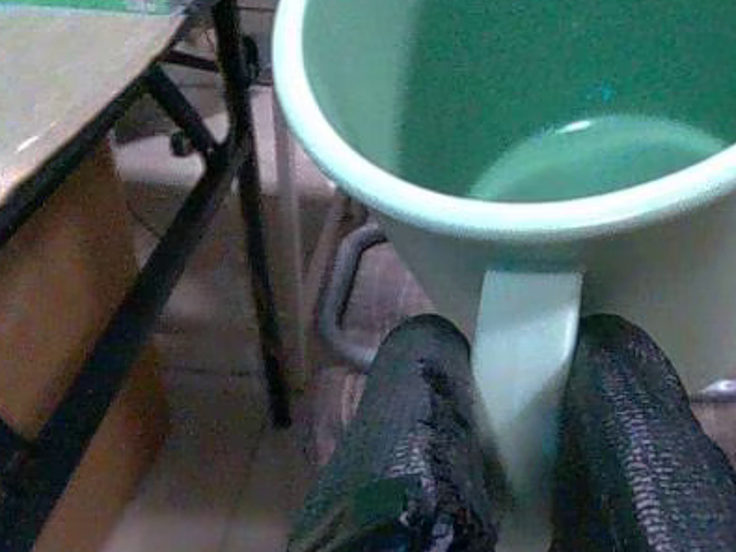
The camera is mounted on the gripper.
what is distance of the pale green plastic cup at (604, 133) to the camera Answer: approximately 161 millimeters
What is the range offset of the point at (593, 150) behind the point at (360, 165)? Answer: approximately 71 millimeters
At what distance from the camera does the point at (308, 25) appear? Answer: approximately 109 millimeters
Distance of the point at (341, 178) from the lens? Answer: approximately 89 millimeters
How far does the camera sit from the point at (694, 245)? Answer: approximately 80 millimeters
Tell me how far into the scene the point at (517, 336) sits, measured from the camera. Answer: approximately 83 millimeters
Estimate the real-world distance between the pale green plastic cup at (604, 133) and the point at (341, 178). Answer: approximately 92 millimeters
